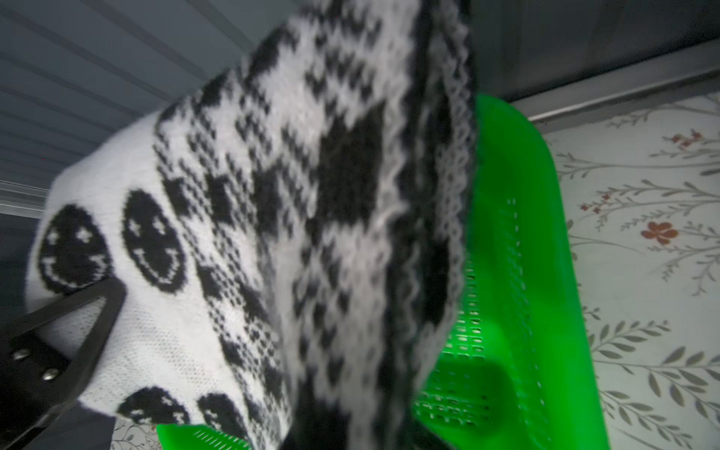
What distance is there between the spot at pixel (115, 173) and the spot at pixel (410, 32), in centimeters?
Close to 20 centimeters.

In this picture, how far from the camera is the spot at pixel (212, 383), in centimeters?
The spot at pixel (212, 383) sits about 18 centimeters away.

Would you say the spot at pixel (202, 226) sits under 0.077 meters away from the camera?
no

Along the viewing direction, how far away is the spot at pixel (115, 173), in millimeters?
I'd estimate 161 millimeters.

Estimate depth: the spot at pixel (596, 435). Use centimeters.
Estimated at 11 centimeters.

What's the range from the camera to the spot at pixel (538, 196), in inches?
The camera is 5 inches from the spot at pixel (538, 196).

